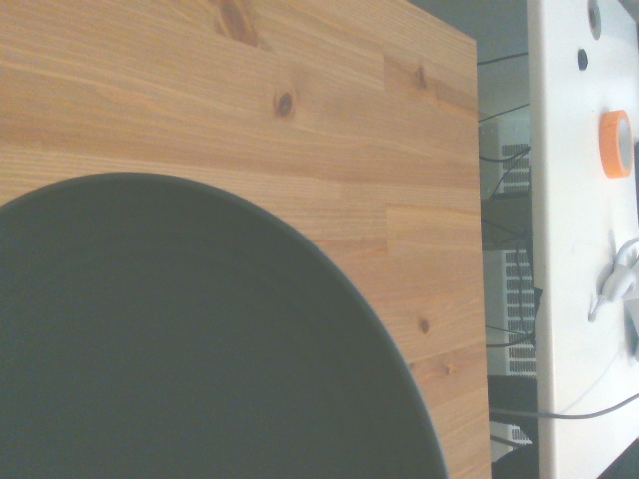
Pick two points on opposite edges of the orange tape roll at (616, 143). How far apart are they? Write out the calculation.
Physical span: about 10.7 cm
Edge pixels: (612, 111), (620, 178)
Span in the image = sqrt((620 - 612)^2 + (178 - 111)^2) = 67 px
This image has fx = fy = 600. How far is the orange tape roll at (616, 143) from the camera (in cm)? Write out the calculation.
Depth = focal length * physical span / span in the image = 600 * 10.7 / 67 = 95.8 cm
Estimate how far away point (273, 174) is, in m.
0.400
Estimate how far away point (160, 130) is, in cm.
33.3
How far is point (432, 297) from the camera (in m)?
0.560
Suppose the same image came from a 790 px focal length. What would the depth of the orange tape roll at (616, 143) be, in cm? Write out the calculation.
Depth = focal length * physical span / span in the image = 790 * 10.7 / 67 = 126.2 cm
